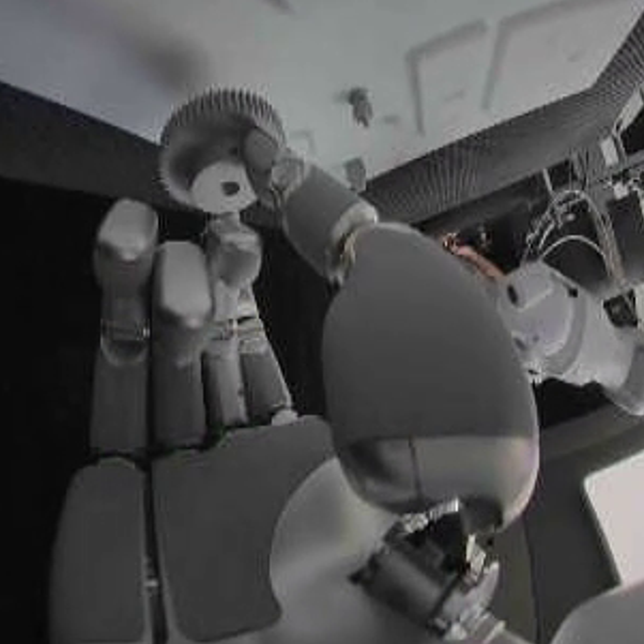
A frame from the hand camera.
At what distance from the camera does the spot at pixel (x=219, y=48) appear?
Approx. 0.099 metres
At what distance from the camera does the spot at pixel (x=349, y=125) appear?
Approx. 0.197 metres
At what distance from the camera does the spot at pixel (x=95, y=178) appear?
Approx. 0.153 metres
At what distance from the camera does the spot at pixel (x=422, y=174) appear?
Approx. 0.354 metres
